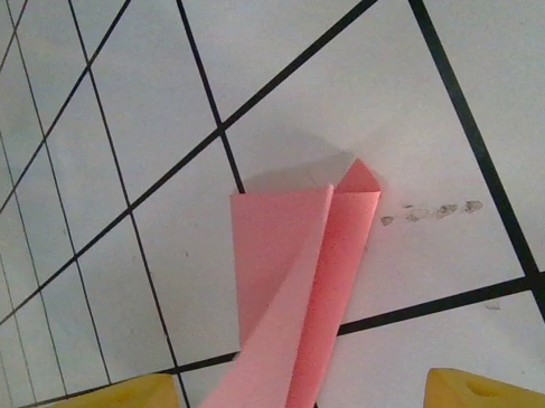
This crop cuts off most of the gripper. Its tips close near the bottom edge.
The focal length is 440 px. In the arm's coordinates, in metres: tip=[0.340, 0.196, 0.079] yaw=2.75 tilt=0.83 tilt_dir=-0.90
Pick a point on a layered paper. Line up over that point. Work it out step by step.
Layered paper: at (299, 284)
Where the gripper would land: (441, 323)
Gap right in the picture ≈ -0.058 m
Gap up in the picture ≈ 0.006 m
Picture right, in the arm's axes = (cos(yaw), sin(yaw)) = (cos(2.75), sin(2.75)) = (-0.924, 0.382)
Picture up, in the arm's axes = (-sin(yaw), cos(yaw)) = (-0.382, -0.924)
Move = gap right · picture right + gap up · picture up = -0.058 · (-0.924, 0.382) + 0.006 · (-0.382, -0.924) = (0.051, -0.028) m
Target = tip + move = (0.340, 0.196) + (0.051, -0.028) = (0.391, 0.168) m
Distance to move = √(0.051² + (-0.028)²) = 0.058 m
Already lined up (within 0.02 m)? 0.058 ≥ 0.02, so no
